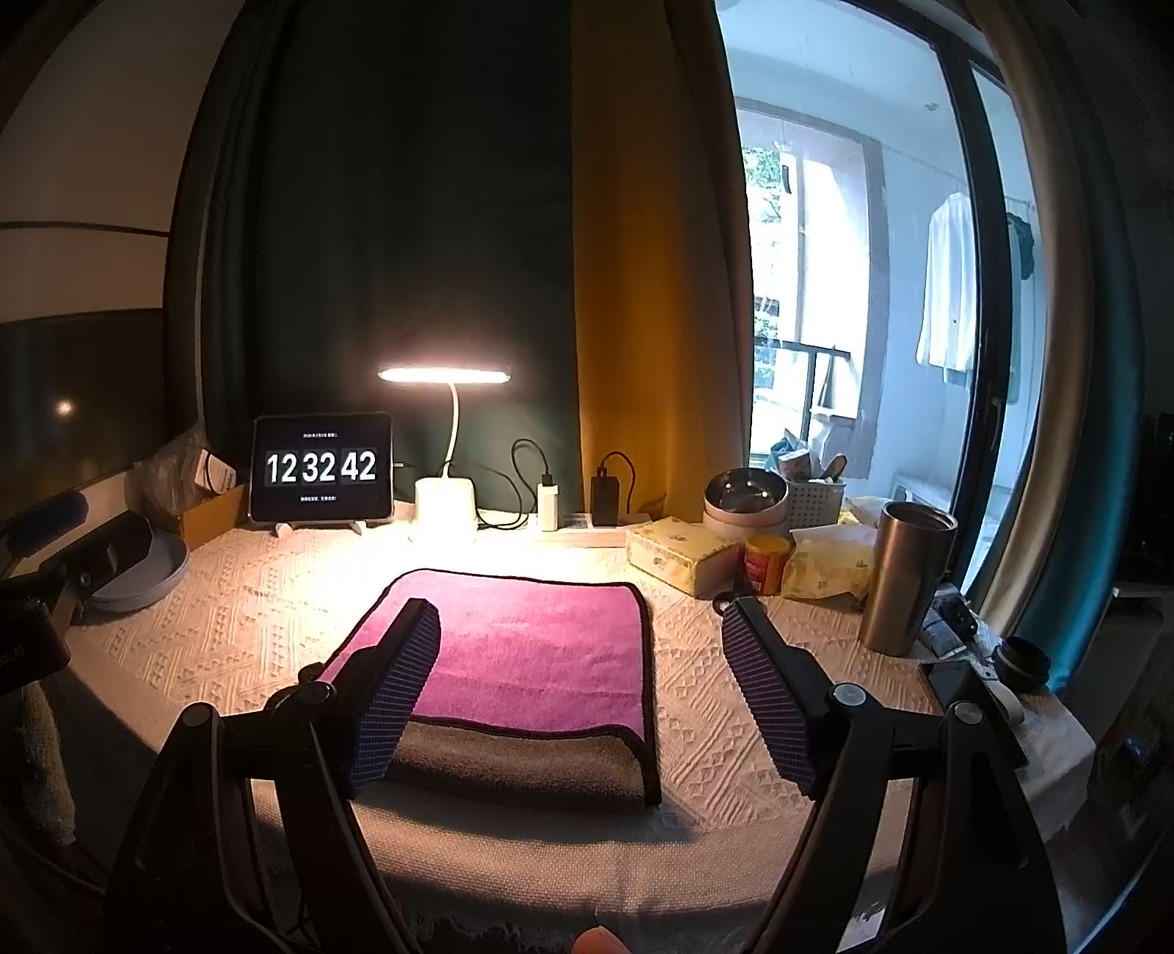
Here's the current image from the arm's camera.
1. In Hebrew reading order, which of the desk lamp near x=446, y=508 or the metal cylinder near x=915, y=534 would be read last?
the desk lamp
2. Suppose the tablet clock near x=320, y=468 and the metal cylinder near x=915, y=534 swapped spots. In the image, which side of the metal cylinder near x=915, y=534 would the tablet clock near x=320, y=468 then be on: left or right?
right
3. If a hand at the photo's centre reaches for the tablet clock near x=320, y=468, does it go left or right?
left
